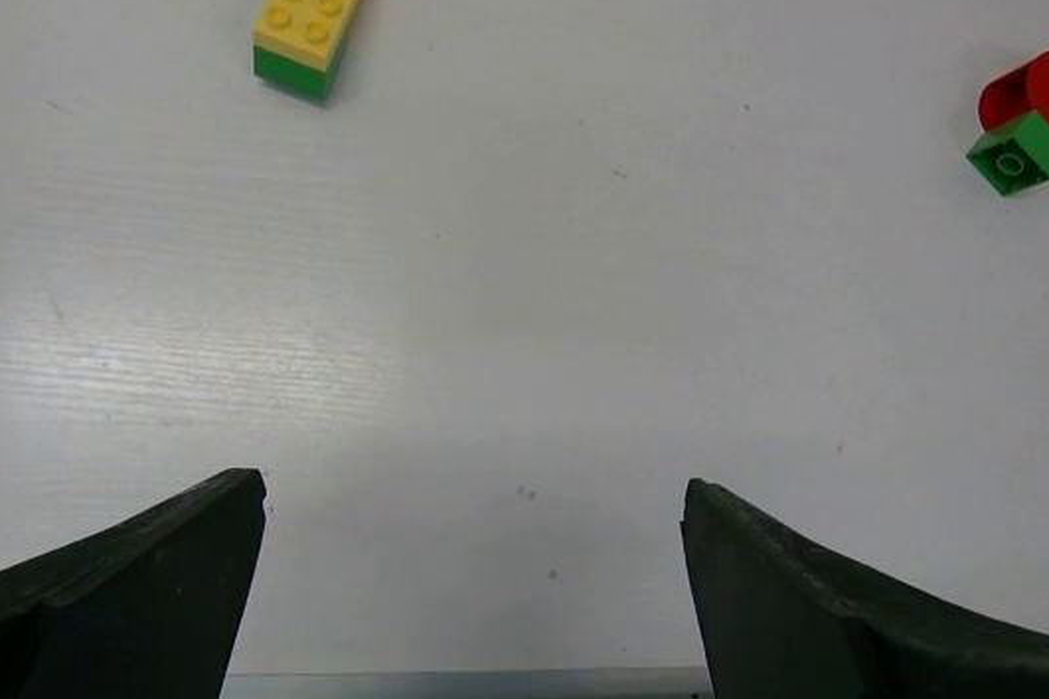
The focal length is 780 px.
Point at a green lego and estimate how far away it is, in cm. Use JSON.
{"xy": [1020, 153], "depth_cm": 38.8}
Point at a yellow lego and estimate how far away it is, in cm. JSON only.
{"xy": [305, 22], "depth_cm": 31.7}
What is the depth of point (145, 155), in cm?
33.8
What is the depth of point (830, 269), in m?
0.394
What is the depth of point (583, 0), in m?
0.375
